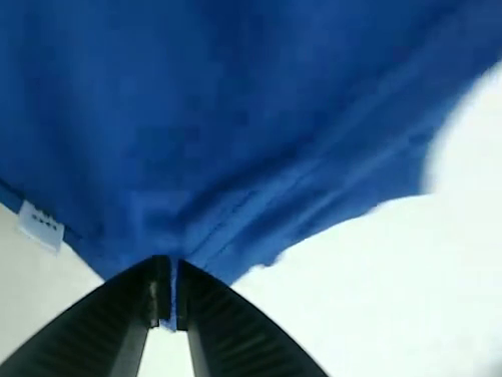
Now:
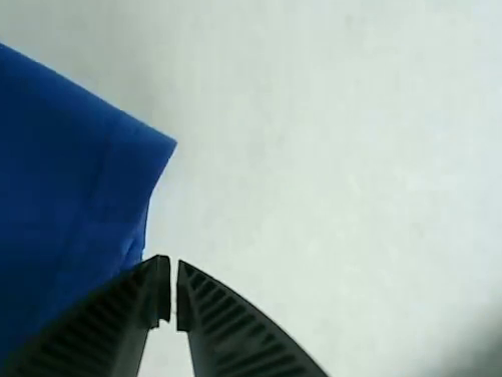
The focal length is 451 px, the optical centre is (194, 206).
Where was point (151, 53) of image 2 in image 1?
out of view
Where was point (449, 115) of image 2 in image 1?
out of view
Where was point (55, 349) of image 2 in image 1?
on the gripper
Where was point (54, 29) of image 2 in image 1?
out of view
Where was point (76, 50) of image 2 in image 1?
out of view
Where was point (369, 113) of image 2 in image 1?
out of view
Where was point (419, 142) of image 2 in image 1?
out of view
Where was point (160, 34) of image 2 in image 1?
out of view
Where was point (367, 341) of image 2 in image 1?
out of view
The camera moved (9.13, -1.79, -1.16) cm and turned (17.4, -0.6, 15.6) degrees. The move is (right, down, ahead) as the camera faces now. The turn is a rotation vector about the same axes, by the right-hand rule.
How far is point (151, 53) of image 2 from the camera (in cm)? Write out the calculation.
Same point in image 1: out of view, so can't triangulate
Estimated depth: about 15.2 cm
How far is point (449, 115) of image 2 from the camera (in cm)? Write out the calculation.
Same point in image 1: out of view, so can't triangulate
Estimated depth: about 16.0 cm
